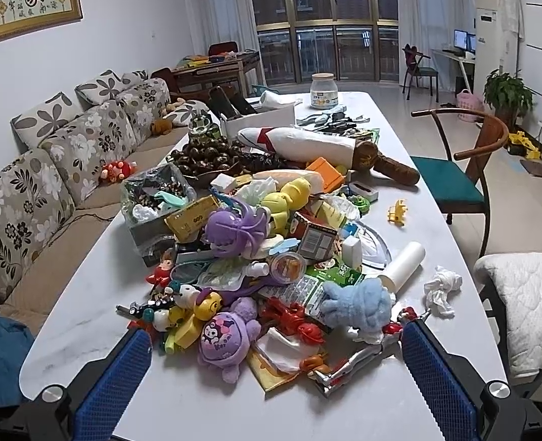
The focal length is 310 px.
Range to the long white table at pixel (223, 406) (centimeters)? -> 33.6 cm
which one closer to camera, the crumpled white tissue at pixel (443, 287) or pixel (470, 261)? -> the crumpled white tissue at pixel (443, 287)
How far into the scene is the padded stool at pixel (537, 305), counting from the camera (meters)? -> 0.576 m
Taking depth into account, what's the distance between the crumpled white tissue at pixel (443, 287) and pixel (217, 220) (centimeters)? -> 35.0 cm
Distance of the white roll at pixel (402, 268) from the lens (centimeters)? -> 44.2 cm
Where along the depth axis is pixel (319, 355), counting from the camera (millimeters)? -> 355 mm
